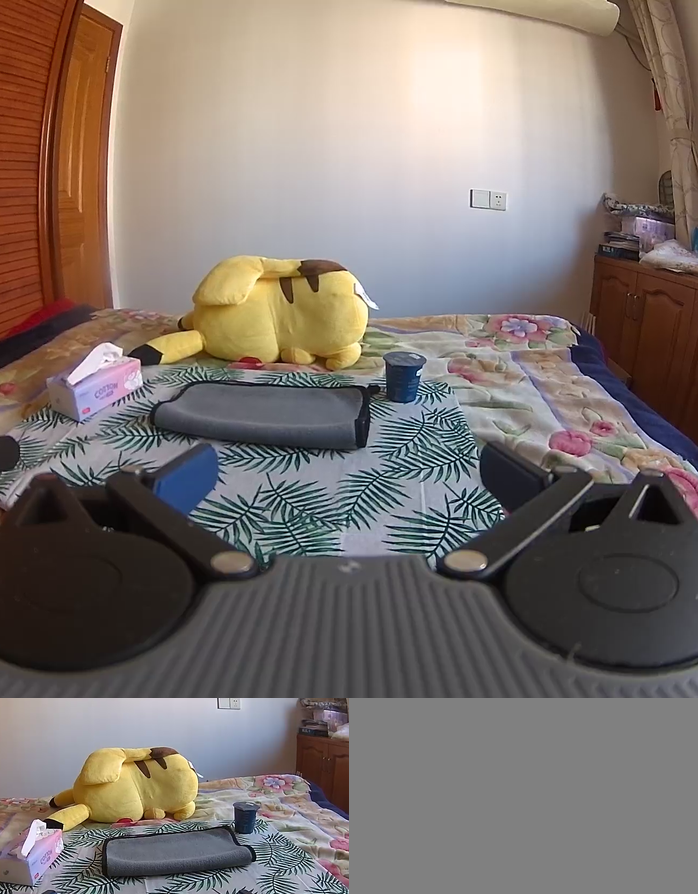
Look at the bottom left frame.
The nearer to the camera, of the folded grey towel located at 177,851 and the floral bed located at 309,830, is the folded grey towel.
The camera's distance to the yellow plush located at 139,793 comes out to 31 inches.
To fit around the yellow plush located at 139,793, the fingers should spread 8 inches.
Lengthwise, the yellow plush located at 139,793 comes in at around 15 inches.
